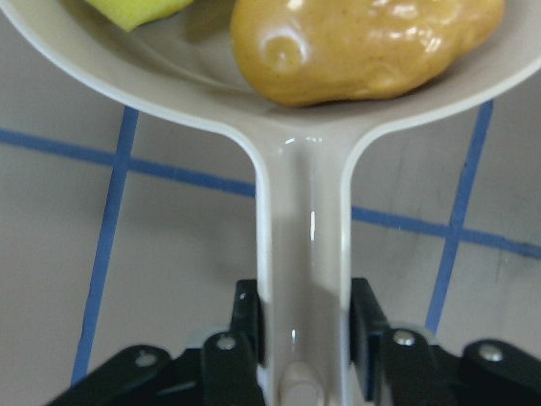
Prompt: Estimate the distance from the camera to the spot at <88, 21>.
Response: The camera sees the spot at <88, 21> at a depth of 16.4cm.

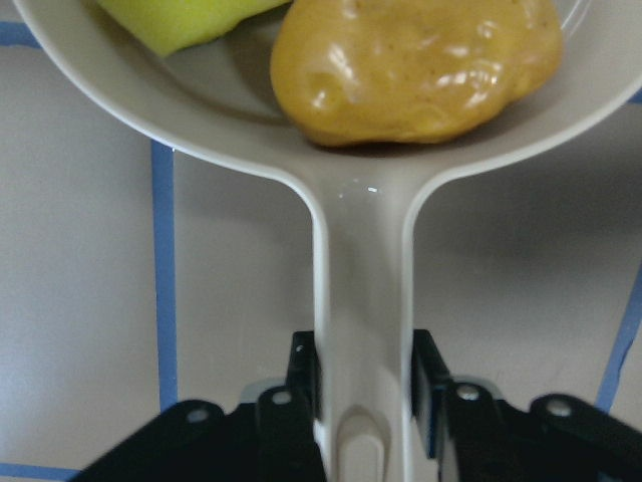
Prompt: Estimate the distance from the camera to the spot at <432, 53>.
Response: The camera sees the spot at <432, 53> at a depth of 13.8cm.

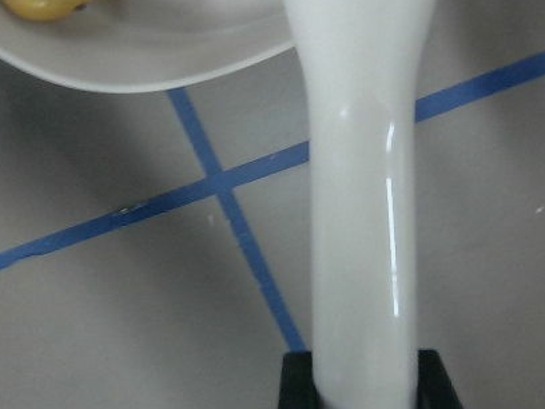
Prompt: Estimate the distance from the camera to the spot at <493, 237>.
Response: The camera sees the spot at <493, 237> at a depth of 29.4cm.

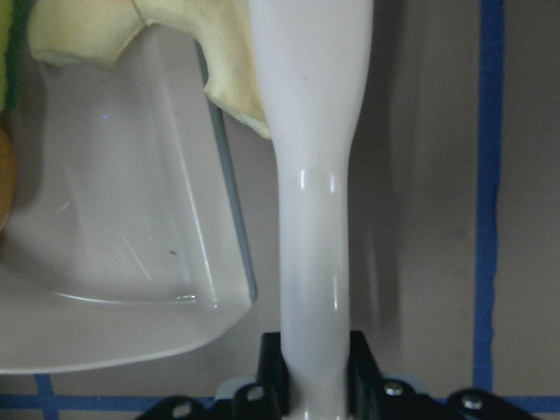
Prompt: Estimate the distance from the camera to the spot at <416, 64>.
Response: The camera sees the spot at <416, 64> at a depth of 17.5cm.

